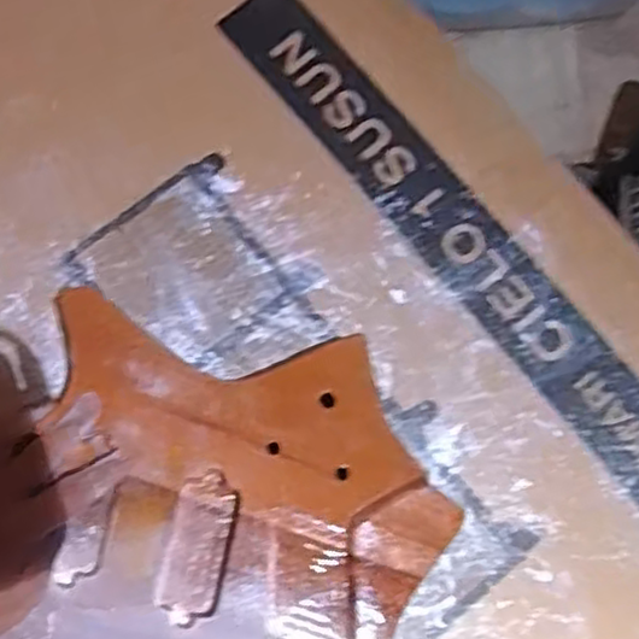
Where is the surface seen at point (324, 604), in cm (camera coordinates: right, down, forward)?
(0.3, 17.6, 49.7)

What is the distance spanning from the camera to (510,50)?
48.15 inches

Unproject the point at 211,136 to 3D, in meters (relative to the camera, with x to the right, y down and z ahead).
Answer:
(-0.081, -0.131, 0.622)

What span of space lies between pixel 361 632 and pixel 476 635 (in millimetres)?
90

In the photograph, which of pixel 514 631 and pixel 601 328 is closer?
pixel 514 631

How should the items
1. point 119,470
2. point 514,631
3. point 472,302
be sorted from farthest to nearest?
point 472,302
point 514,631
point 119,470

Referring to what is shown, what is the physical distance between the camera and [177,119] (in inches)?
24.57

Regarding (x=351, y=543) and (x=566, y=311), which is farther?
(x=566, y=311)

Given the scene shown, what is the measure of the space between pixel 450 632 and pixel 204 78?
43.3 centimetres

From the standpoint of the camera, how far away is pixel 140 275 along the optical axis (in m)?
0.587

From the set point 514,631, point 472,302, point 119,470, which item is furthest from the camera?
point 472,302

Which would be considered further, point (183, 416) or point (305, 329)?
point (305, 329)

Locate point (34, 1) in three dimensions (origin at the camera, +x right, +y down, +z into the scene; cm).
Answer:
(-21.8, -23.8, 63.9)

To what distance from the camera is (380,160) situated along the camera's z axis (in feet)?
2.062

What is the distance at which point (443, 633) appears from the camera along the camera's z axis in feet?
1.789

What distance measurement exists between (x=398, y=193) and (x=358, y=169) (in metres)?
0.034

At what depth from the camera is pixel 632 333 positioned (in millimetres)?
612

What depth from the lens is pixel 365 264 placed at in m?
0.610

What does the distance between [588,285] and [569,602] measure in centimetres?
22.1

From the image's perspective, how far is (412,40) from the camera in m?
0.649

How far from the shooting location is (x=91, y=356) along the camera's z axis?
0.517 metres

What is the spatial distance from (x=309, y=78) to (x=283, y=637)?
0.399 meters

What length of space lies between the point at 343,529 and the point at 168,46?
379 millimetres
